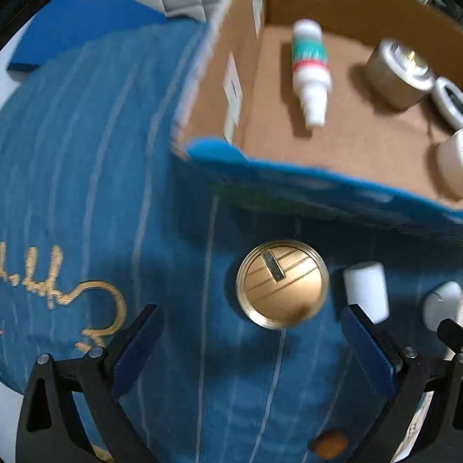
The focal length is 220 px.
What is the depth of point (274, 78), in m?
0.16
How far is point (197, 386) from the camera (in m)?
0.16
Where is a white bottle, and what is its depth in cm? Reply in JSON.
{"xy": [312, 77], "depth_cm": 13.0}
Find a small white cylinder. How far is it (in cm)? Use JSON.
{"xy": [365, 285], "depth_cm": 14.2}
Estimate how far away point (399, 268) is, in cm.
15.8
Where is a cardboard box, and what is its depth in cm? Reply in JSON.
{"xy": [239, 97], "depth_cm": 11.6}
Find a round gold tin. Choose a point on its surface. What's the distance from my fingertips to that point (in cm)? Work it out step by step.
Where the fingertips would meet: at (253, 294), depth ≈ 13.1 cm
Round gold tin: at (282, 280), depth ≈ 14.6 cm
Ahead = object depth − fingertip depth = 14.6 − 13.1 = 1.5 cm
Right of the fingertips ≈ 2.0 cm
Down from the fingertips ≈ -0.6 cm
Total distance = √(ahead² + right² + down²) = √(1.5² + 2.0² + (-0.6)²) = 2.6 cm
